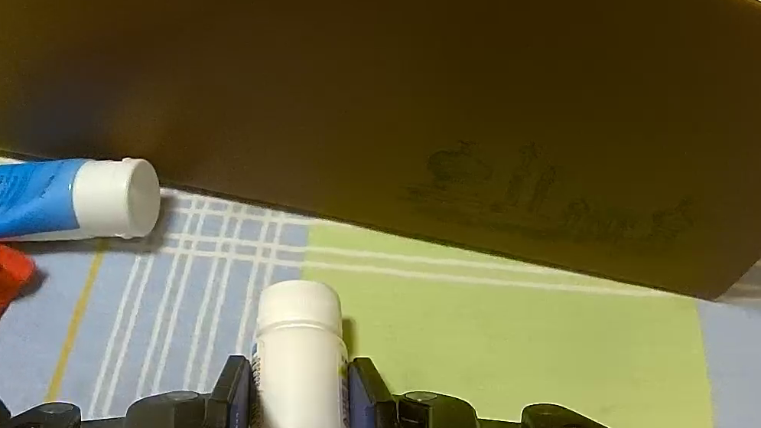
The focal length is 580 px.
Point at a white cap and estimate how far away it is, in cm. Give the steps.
Pixel: (298, 301)
Endpoints: (259, 304), (340, 309)
Apparent size = sqrt((340 - 259)^2 + (309 - 304)^2) = 81 px
Real size: about 2.1 cm
Depth = focal length * real size / apparent size = 580 * 2.1 / 81 = 15.0 cm
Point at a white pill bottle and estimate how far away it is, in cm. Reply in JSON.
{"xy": [298, 419], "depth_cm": 12.6}
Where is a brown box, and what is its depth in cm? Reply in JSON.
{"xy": [570, 93], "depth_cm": 12.6}
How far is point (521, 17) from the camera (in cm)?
11.3
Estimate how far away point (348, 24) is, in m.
0.131
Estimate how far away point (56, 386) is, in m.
0.175
